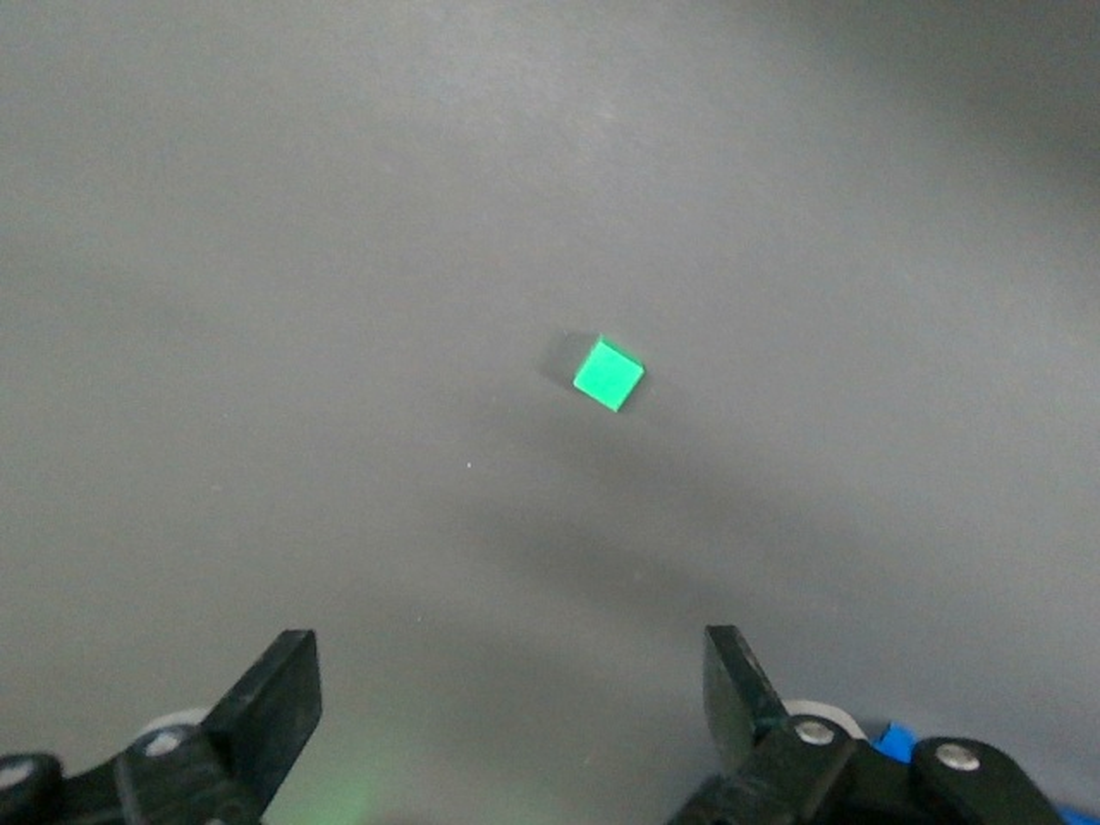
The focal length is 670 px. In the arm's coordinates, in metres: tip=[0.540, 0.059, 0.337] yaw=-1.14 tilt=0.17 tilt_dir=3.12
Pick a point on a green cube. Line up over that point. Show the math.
Green cube: at (609, 373)
Where the gripper would land: (576, 393)
Gap right in the image ~ 0.024 m
Gap up in the image ~ 0.020 m
Image right, in the arm's axes = (cos(yaw), sin(yaw)) = (cos(-1.14), sin(-1.14)) = (0.418, -0.909)
Image up, in the arm's axes = (-sin(yaw), cos(yaw)) = (0.909, 0.418)
Move = gap right * image right + gap up * image up = 0.024 * (0.418, -0.909) + 0.020 * (0.909, 0.418) = (0.028, -0.013) m
Target = tip + move = (0.540, 0.059) + (0.028, -0.013) = (0.568, 0.046) m
Length of the move = sqrt(0.028**2 + (-0.013)**2) = 0.031 m
Lined up before the move (within 0.02 m)? 0.031 >= 0.02, so no
